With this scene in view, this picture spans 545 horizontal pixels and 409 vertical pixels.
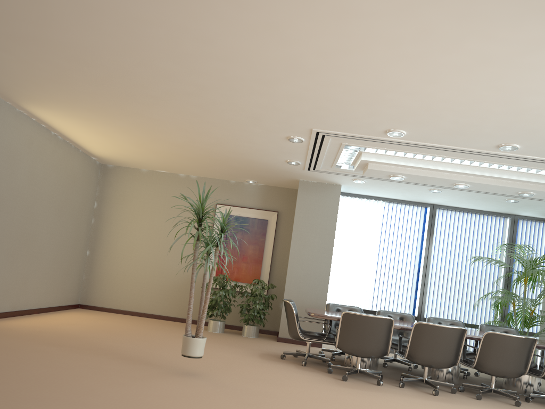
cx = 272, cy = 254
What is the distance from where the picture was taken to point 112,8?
3.68 m

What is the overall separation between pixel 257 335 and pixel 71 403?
18.0 ft

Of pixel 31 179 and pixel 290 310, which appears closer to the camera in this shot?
pixel 290 310

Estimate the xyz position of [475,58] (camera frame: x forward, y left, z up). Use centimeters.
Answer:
(369, -160, 154)

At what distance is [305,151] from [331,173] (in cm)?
116

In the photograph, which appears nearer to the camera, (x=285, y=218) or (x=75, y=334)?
(x=75, y=334)

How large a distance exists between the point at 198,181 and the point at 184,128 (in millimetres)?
3227

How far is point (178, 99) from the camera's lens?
18.0ft

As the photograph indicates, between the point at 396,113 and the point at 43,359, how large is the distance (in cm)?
446

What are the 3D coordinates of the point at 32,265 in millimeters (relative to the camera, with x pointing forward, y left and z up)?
(7693, 3930, -180)

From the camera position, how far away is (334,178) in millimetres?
8343

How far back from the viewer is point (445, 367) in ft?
18.8

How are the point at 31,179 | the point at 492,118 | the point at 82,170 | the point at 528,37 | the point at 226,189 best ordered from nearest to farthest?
the point at 528,37, the point at 492,118, the point at 31,179, the point at 82,170, the point at 226,189

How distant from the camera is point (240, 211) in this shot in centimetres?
969

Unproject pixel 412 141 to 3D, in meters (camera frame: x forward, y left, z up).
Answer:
(5.82, -1.74, 1.40)

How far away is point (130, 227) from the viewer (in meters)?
9.75

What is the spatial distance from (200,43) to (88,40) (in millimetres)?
1086

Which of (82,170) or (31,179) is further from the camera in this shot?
(82,170)

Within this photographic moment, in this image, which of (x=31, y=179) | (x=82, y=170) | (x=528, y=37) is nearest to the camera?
(x=528, y=37)

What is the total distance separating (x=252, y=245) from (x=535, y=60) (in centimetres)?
664

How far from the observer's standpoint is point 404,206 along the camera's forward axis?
9500 mm

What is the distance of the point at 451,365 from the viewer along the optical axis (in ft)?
18.8

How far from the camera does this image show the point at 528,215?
9223 millimetres
